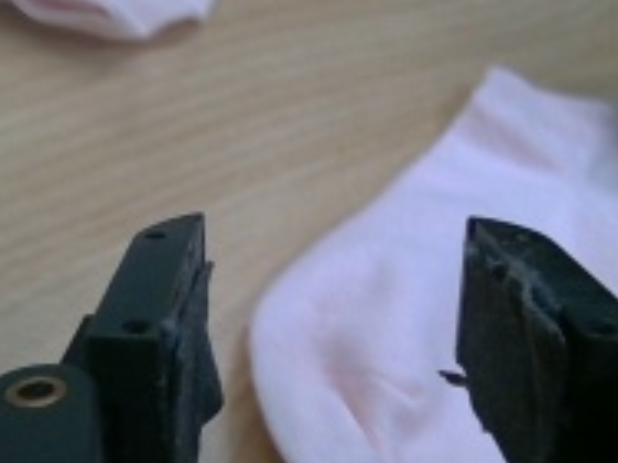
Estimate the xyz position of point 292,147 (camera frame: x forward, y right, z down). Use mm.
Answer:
(193, -5, -22)

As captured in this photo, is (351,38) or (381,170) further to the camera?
(351,38)

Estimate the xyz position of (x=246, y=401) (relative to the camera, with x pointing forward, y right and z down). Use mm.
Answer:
(136, -12, 33)

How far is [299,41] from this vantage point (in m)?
0.229

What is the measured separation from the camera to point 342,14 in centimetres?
25.1

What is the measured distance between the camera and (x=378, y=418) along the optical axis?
138 millimetres

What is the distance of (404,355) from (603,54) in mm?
216

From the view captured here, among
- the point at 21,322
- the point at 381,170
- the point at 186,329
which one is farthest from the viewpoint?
the point at 381,170

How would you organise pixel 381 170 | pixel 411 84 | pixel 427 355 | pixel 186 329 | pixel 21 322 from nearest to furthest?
pixel 186 329 → pixel 21 322 → pixel 427 355 → pixel 381 170 → pixel 411 84

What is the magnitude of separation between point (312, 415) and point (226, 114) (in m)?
0.091

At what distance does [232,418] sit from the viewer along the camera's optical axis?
0.133m

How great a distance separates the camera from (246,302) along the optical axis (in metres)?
0.153

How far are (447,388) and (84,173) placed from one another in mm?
92

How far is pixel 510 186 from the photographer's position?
211mm

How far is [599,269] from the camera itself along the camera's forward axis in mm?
200

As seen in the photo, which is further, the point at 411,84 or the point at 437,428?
the point at 411,84

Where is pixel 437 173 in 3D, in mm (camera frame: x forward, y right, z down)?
(204, 36, -16)

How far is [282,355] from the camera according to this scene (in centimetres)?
14.1

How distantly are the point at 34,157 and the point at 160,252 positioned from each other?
8.3 cm

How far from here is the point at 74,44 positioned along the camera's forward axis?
0.189 metres

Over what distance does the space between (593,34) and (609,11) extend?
0.034 metres

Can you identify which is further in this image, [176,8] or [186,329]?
[176,8]

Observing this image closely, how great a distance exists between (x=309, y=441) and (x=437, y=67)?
15.9 cm
